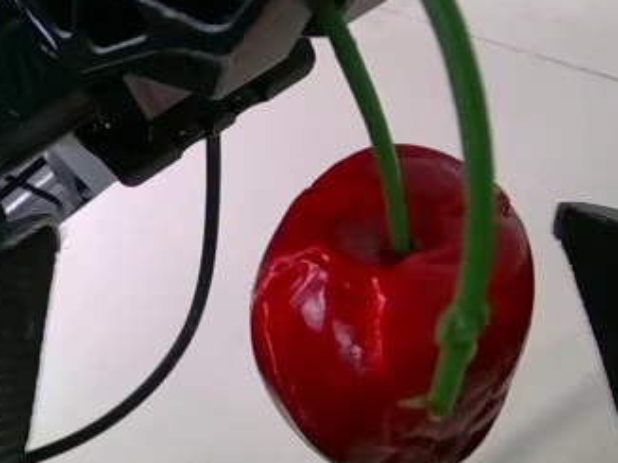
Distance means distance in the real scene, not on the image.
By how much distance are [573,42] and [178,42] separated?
0.428 meters

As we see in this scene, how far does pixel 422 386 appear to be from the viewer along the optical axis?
0.253 feet

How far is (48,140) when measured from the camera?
0.102 meters

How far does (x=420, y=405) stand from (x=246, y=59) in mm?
39

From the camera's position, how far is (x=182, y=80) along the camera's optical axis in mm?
67

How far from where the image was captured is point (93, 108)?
0.105m

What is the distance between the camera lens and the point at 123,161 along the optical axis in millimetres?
113

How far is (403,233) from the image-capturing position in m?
0.077

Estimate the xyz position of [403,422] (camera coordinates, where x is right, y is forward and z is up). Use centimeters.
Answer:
(1.0, 7.9, -2.0)

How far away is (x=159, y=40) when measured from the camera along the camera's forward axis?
62mm

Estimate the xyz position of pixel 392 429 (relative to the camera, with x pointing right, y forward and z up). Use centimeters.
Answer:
(0.8, 8.0, -2.1)

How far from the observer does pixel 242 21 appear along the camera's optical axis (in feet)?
0.190

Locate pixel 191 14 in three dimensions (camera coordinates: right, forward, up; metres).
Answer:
(-0.010, 0.059, 0.018)

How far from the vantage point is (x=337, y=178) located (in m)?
0.092
